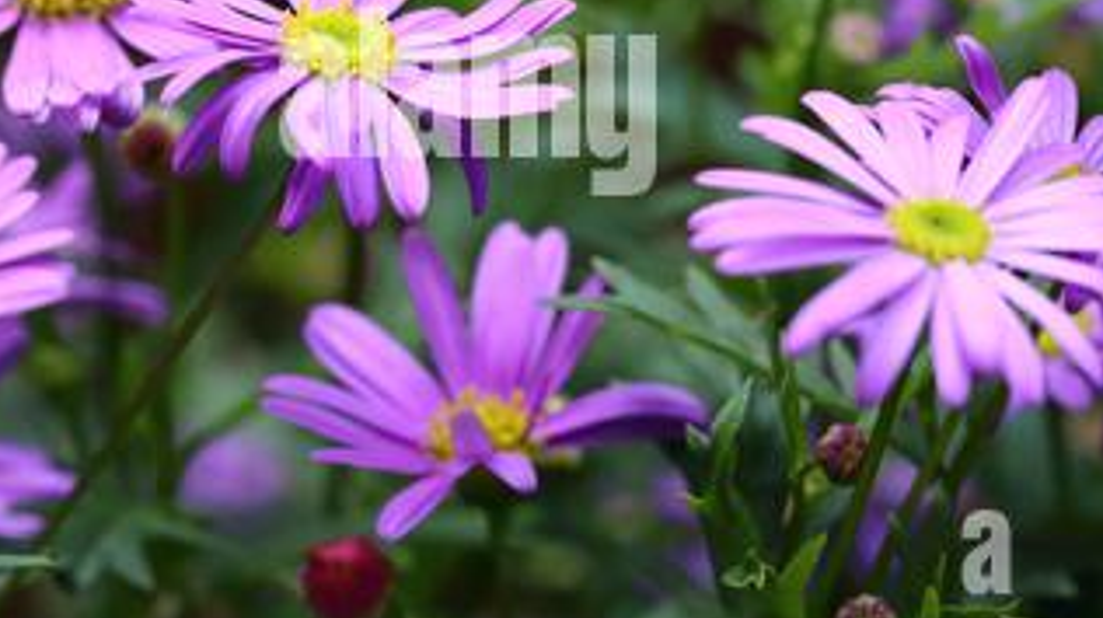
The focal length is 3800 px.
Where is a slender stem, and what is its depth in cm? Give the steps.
Location: (155, 378)
Edges: (43, 546), (277, 197)
Apparent span = sqrt((277 - 43)^2 + (546 - 197)^2) = 420 px
Physical span ≈ 2.5 cm
Distance = focal length * physical span / apparent span = 3800 * 2.5 / 420 = 22.6 cm
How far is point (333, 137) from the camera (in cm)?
21.8
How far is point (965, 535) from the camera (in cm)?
23.7
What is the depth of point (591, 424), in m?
0.237
